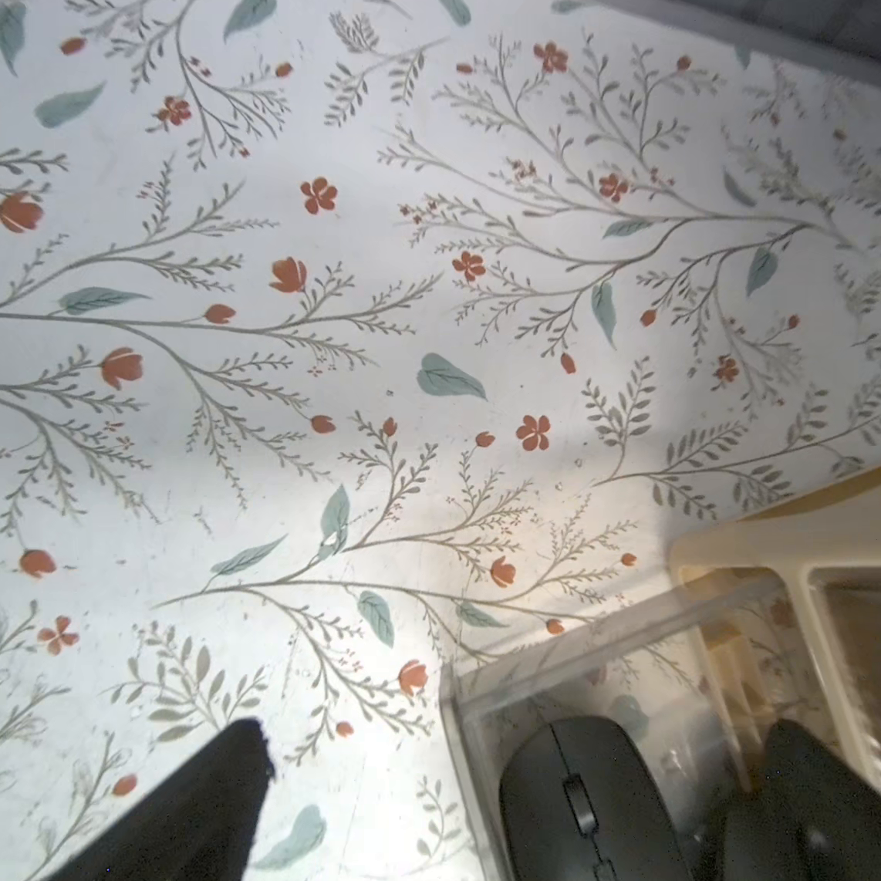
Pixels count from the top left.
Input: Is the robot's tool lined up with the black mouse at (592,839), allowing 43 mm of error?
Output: Nope.
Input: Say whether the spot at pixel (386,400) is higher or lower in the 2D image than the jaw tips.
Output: Higher.
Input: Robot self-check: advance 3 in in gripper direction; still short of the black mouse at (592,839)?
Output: Nope.
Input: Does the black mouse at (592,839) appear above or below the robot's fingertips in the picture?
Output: Below.
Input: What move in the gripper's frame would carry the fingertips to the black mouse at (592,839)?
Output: Right 27 mm, down 98 mm and forward 37 mm.
